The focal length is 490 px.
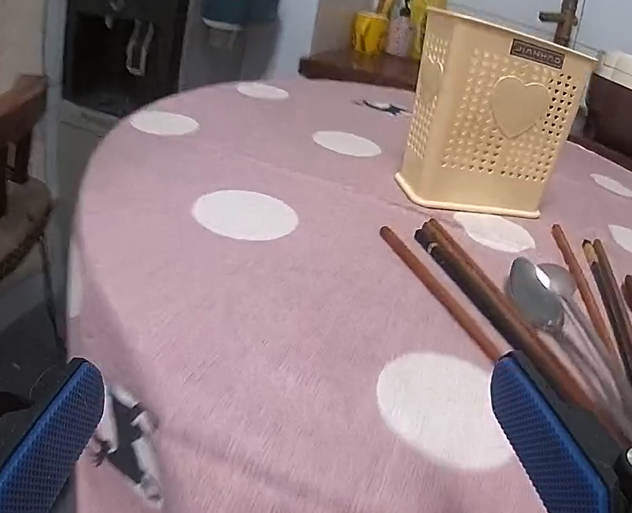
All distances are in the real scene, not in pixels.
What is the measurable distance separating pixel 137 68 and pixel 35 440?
3.080 feet

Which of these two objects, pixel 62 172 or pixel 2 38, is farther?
pixel 62 172

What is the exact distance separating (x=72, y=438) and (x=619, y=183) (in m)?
0.711

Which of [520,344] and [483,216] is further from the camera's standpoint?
[483,216]

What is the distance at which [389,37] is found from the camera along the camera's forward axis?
114.9 cm

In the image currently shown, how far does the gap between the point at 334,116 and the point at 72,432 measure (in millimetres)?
525

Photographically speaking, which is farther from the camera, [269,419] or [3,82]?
[3,82]

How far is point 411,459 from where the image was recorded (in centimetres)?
17.6

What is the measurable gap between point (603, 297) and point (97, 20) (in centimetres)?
102.7

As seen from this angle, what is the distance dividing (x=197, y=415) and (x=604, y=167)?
711 millimetres

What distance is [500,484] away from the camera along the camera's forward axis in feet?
0.553

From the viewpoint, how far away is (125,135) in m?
0.403

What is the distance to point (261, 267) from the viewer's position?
27.1cm

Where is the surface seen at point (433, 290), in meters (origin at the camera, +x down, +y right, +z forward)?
(0.021, 0.069, 0.279)

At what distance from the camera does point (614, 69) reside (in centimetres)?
72.5

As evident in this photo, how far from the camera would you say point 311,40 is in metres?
0.982

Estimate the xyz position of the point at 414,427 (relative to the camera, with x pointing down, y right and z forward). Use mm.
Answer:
(72, 41, 190)

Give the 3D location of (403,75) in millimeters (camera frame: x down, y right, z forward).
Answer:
(-378, 187, 953)

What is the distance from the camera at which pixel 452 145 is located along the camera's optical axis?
0.361 metres

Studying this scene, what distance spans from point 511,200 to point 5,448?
1.343ft

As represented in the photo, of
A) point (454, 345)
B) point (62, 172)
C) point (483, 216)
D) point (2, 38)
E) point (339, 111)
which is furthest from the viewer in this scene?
point (62, 172)

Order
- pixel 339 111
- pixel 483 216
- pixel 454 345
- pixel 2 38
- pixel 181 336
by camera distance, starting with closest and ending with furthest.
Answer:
pixel 181 336 < pixel 454 345 < pixel 483 216 < pixel 339 111 < pixel 2 38

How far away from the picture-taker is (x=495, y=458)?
0.180 meters
